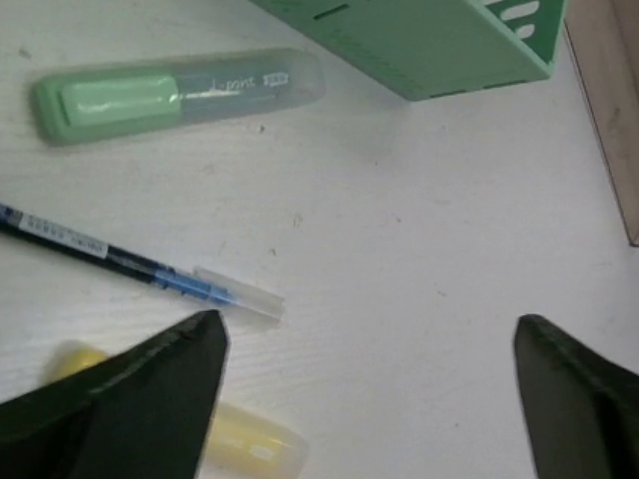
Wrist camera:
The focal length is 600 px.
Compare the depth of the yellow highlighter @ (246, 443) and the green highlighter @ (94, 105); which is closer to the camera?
the green highlighter
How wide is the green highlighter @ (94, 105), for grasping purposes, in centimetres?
~2.4 centimetres
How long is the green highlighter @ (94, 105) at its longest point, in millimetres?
~116 millimetres
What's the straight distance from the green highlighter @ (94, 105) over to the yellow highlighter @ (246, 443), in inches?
~5.8 inches
